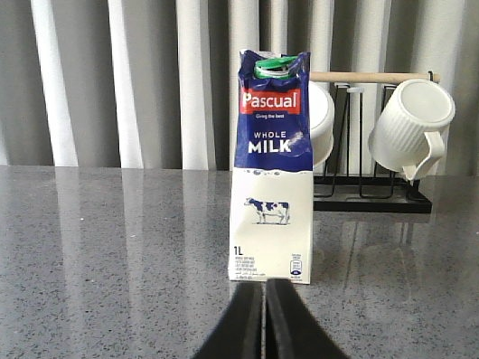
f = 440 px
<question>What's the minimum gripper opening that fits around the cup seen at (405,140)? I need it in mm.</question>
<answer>84 mm</answer>
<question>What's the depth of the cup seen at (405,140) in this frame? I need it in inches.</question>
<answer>21.5 in</answer>
